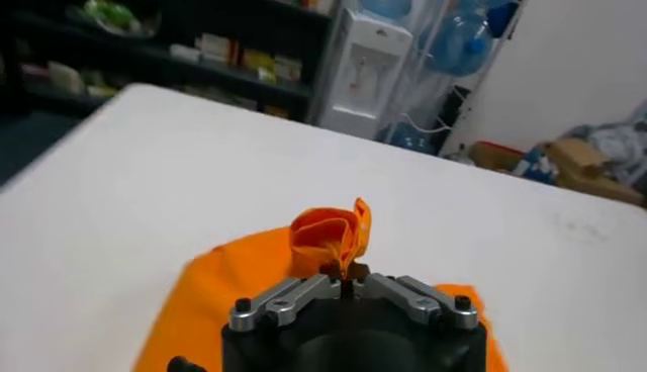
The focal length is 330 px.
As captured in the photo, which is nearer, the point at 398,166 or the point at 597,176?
the point at 398,166

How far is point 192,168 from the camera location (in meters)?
0.46

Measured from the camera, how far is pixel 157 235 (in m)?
0.35

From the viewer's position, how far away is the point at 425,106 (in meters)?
2.04

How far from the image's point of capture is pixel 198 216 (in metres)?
0.39

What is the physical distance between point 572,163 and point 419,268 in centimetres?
207.4

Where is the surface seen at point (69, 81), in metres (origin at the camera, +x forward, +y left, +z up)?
(1.646, 1.269, 0.548)

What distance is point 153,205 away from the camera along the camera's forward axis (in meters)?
0.39

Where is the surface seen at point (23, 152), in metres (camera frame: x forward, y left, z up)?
(1.407, 1.277, 0.167)

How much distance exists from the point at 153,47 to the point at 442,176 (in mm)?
1544

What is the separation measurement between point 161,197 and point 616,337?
0.60 meters

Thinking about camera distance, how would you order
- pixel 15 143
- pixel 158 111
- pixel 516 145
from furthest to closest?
pixel 516 145, pixel 15 143, pixel 158 111

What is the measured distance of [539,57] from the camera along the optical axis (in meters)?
1.90

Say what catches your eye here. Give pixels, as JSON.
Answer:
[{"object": "little curled orange tuft", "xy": [333, 238]}]

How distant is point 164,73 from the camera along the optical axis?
5.713ft

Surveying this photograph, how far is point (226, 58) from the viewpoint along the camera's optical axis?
5.615 ft

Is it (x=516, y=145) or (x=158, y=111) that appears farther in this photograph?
(x=516, y=145)

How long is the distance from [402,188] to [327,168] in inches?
5.33
